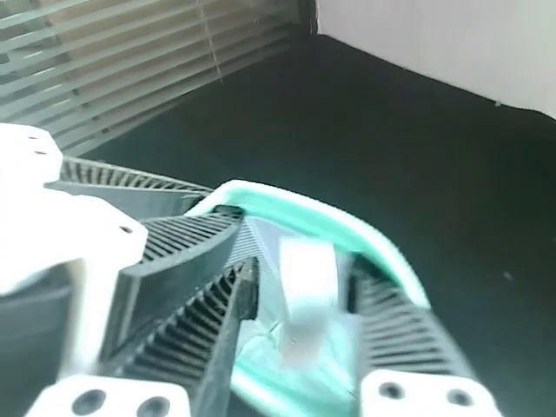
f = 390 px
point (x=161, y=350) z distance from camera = 9 cm.
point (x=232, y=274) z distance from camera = 13 cm.
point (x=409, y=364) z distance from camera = 9 cm.
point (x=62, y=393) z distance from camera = 7 cm.
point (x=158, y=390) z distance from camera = 7 cm.
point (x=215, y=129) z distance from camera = 48 cm.
